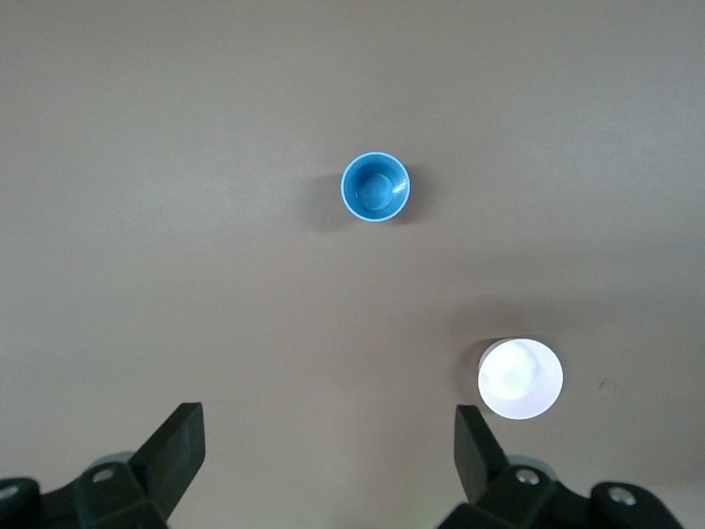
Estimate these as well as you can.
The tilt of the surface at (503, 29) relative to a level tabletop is 0°.
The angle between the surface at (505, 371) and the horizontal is 1°.
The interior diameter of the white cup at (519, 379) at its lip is 11.4 cm.
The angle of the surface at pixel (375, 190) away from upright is 79°.
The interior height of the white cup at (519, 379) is 1.8 cm.
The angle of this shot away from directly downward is 7°.
